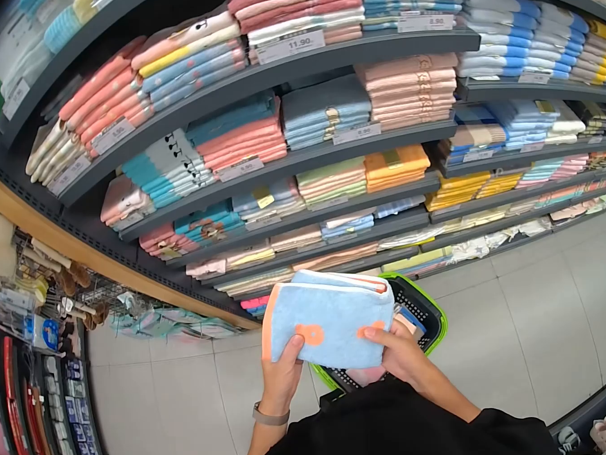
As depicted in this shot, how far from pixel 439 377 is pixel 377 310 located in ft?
0.478

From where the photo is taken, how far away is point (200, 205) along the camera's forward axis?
0.702 meters

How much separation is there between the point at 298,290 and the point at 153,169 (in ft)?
1.348

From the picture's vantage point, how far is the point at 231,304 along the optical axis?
1.271m

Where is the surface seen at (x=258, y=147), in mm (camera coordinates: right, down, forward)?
(-94, -161, 537)

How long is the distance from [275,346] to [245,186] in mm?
422

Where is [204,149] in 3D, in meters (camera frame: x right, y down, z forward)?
(-0.205, -0.157, 0.521)

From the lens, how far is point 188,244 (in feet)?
2.567

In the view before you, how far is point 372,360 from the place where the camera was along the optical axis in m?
0.357

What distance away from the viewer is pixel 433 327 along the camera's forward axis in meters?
1.004

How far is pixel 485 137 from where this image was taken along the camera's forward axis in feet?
1.933

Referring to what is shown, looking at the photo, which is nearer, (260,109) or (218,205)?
(260,109)

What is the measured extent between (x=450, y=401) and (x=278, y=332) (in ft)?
0.935

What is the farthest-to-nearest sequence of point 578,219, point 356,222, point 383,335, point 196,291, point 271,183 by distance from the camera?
point 578,219
point 196,291
point 356,222
point 271,183
point 383,335

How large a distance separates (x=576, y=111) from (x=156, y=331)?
6.386ft

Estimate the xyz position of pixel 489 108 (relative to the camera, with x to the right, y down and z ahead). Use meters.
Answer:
(0.529, -0.373, 0.623)

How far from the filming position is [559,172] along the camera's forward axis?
2.434ft

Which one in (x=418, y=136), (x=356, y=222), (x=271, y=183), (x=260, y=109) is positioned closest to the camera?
(x=260, y=109)

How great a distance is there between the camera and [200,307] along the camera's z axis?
3.434 feet

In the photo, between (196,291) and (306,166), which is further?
(196,291)

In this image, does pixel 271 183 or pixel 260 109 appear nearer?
pixel 260 109

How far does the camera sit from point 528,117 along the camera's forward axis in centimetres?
49.8

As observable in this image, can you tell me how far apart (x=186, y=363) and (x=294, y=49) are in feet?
5.864
